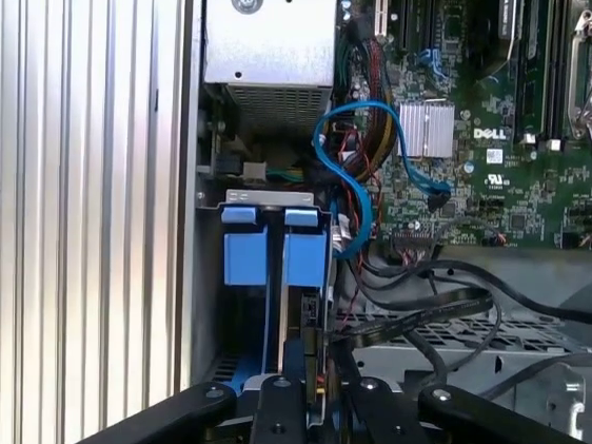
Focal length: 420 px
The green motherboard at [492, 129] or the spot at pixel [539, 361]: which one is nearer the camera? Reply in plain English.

The spot at pixel [539, 361] is nearer the lens.

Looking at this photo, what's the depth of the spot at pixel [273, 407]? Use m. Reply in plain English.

Approximately 0.094 meters.

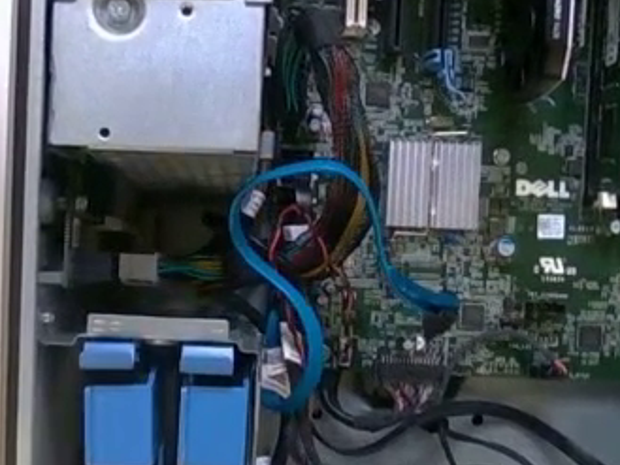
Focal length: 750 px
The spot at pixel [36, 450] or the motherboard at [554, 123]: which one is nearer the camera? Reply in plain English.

The spot at pixel [36, 450] is nearer the lens.

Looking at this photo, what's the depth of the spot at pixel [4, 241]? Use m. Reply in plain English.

Approximately 0.370 meters.

